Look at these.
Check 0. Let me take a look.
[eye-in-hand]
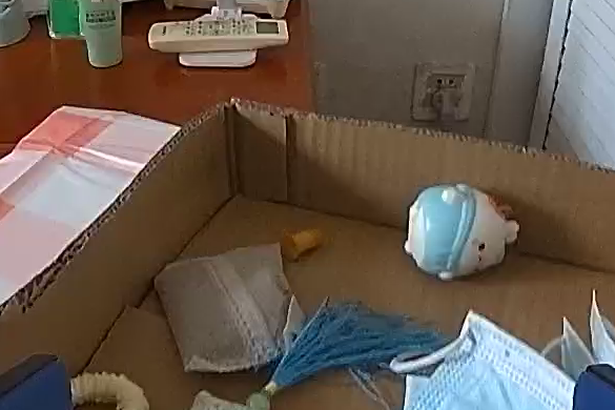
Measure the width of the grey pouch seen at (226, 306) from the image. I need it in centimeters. ~5.6 cm.
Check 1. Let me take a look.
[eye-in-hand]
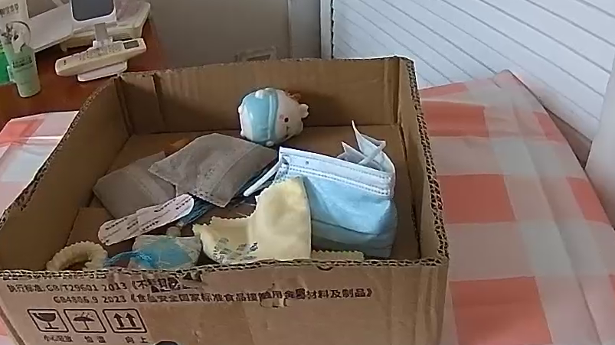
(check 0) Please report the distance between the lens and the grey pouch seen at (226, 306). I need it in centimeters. ~34.0 cm.
